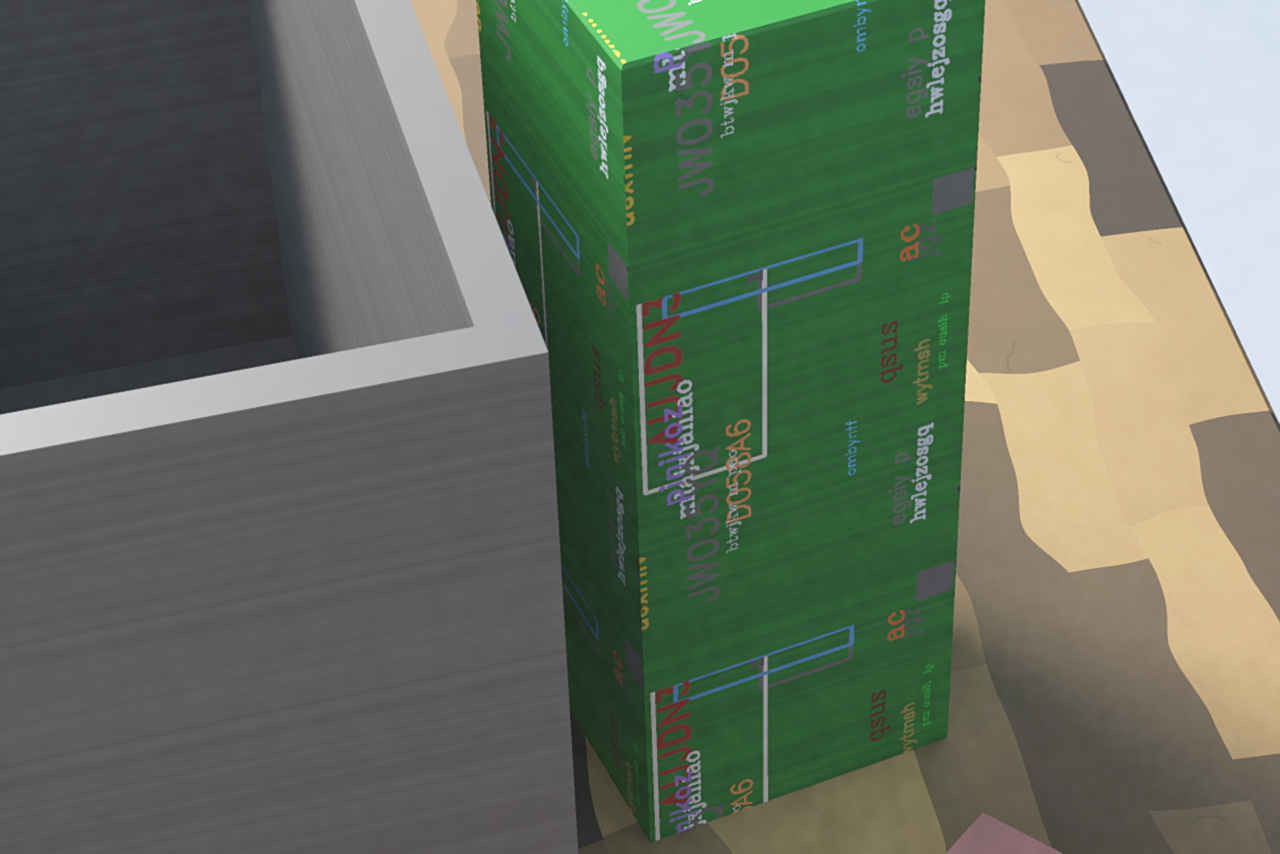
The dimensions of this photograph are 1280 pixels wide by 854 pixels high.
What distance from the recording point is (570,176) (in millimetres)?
599

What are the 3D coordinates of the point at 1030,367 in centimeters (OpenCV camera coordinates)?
(10.1, -1.5, 80.7)

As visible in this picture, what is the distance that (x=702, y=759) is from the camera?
2.214 feet

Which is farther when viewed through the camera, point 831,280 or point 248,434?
point 831,280

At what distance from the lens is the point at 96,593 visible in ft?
1.552

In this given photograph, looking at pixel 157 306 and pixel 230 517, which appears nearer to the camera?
pixel 230 517

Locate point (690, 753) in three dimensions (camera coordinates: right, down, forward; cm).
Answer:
(1.1, 7.0, 67.2)

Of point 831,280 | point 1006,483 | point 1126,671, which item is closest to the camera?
point 831,280

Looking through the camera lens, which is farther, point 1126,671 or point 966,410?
point 966,410

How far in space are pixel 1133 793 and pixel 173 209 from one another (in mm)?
281

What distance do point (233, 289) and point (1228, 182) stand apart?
4.780ft

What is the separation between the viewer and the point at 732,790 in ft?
2.249

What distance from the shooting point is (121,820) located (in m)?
0.505

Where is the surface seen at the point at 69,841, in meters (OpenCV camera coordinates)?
(-0.092, 0.067, 0.505)

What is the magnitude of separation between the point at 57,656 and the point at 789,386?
7.40 inches

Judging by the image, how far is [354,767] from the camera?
0.511 meters

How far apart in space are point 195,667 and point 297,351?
0.329m

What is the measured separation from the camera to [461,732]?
1.681ft

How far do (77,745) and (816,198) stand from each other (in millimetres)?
183

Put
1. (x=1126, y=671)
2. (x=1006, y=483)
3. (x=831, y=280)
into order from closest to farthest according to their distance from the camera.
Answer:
(x=831, y=280) < (x=1126, y=671) < (x=1006, y=483)

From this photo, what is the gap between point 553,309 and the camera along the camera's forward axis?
2.085 feet

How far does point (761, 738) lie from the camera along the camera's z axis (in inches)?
26.73

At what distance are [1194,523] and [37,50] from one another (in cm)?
30.2
